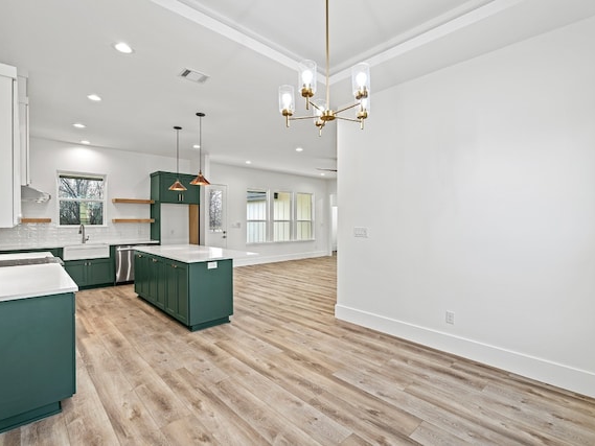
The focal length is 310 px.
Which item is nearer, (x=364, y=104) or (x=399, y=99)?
(x=364, y=104)

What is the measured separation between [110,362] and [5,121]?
2.13 metres

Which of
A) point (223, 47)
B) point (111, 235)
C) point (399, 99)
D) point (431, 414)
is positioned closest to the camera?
point (431, 414)

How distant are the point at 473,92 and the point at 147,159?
21.5 feet

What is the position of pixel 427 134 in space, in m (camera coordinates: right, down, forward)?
(1.34, -0.92, 3.23)

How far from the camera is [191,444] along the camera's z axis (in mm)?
1868

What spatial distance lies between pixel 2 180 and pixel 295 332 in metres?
2.90

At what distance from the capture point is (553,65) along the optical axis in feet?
8.07

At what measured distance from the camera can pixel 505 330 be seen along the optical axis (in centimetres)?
272

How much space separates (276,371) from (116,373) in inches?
53.9

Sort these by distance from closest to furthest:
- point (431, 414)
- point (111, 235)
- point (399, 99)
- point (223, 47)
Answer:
1. point (431, 414)
2. point (223, 47)
3. point (399, 99)
4. point (111, 235)

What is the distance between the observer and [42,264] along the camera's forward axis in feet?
10.8

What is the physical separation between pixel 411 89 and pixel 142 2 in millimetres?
2576

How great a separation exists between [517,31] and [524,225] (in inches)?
61.6

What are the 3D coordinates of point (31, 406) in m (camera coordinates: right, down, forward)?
(-1.71, 1.19, 2.07)

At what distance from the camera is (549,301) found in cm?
249

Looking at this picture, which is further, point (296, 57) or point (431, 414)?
point (296, 57)

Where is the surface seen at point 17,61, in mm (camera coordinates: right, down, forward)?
(-2699, -1563, 3099)

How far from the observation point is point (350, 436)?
75.2 inches

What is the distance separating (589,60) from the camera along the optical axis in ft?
7.56

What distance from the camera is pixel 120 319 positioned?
418 cm

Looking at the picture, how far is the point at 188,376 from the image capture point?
266 cm
